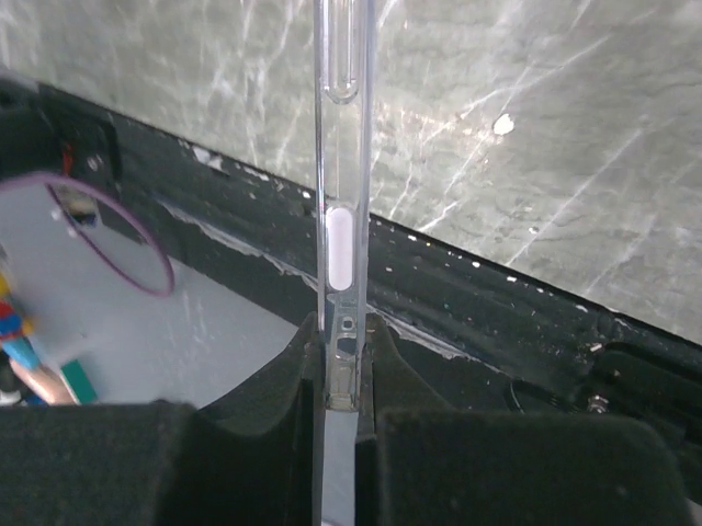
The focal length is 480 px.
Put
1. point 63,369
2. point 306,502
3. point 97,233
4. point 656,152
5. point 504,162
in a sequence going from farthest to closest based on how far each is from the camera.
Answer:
point 63,369 → point 97,233 → point 504,162 → point 656,152 → point 306,502

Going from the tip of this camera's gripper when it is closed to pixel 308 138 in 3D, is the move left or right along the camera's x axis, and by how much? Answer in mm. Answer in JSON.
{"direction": "left", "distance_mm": 25}

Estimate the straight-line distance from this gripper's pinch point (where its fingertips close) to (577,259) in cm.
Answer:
14.1

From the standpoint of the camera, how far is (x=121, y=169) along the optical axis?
1.428ft

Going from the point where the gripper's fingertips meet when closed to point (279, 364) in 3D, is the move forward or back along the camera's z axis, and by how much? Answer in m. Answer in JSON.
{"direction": "back", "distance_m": 0.049}

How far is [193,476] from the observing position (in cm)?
4.4

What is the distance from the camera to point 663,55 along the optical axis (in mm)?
178

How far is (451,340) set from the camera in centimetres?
29.6

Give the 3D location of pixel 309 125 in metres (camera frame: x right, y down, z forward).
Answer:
(-0.025, -0.084, 0.292)

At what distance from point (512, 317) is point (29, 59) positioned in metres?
0.488

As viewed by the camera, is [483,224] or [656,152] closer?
[656,152]

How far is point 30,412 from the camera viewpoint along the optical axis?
35 mm

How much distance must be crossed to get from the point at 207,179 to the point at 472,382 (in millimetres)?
244

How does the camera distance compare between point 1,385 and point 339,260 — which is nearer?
point 339,260

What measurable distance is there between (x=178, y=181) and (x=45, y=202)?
0.269 meters

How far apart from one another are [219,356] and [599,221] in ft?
1.224

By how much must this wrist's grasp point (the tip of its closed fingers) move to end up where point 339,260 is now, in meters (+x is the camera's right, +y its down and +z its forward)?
(-0.002, -0.019, -0.039)

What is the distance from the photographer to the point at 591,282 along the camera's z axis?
233 millimetres

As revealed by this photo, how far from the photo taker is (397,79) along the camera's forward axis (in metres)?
0.246

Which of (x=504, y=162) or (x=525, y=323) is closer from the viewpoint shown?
(x=504, y=162)

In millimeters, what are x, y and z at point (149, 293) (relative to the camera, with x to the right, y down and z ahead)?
(-211, 32, 504)

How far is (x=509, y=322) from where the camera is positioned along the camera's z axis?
267 millimetres

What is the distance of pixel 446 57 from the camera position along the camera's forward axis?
22.7 cm

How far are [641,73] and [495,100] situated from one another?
61 millimetres

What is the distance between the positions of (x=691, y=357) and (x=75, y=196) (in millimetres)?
543

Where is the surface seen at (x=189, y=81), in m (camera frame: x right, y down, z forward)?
(-0.114, -0.128, 0.338)

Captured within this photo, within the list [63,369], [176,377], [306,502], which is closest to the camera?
[306,502]
